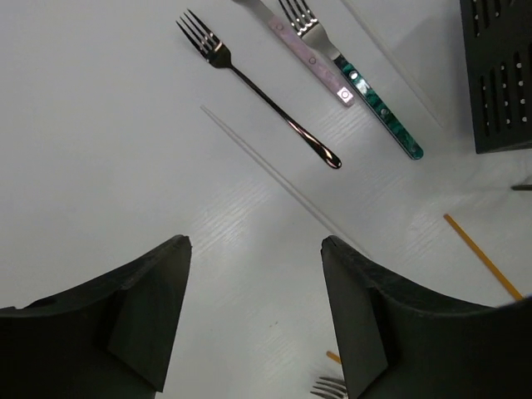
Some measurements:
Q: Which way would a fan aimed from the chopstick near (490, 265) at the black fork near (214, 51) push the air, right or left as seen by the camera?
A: left
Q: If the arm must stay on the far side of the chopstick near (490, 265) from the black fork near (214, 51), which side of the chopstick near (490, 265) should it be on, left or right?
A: right
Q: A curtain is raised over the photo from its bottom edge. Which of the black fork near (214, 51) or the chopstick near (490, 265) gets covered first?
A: the chopstick
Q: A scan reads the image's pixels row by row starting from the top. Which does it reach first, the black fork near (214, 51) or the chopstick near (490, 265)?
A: the black fork
